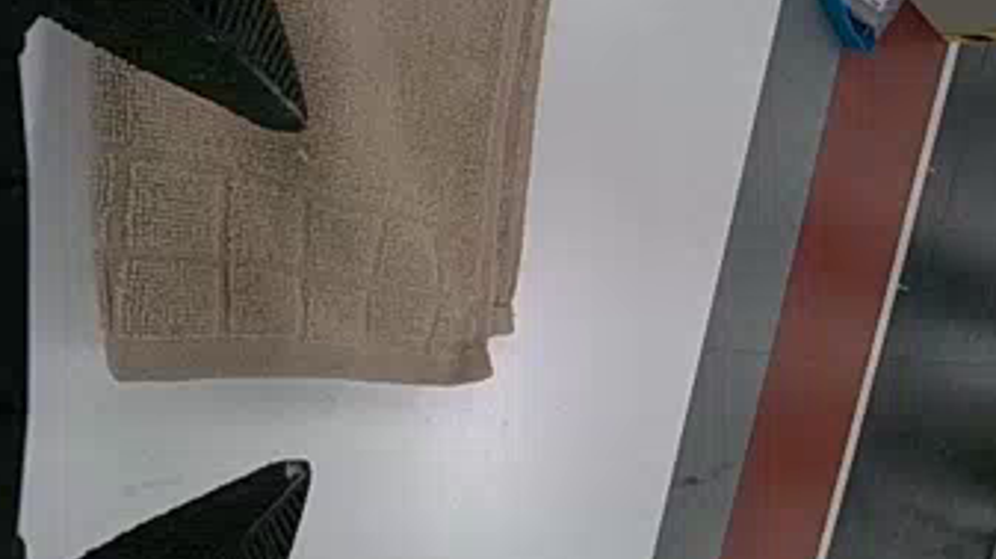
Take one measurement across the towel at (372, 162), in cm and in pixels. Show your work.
Actual size ≈ 16.7 cm
Edges: (96, 162), (527, 162)
Size in pixels = 527 − 96 = 431 px
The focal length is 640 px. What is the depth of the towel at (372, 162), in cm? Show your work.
Distance from the camera = focal length × actual size ÷ size in pixels = 640 × 16.7 ÷ 431 = 24.8 cm
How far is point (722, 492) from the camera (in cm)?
211.5
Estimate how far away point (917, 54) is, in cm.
243.8
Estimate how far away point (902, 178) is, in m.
2.572
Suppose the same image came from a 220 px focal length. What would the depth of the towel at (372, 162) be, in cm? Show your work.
Distance from the camera = focal length × actual size ÷ size in pixels = 220 × 16.7 ÷ 431 = 8.5 cm
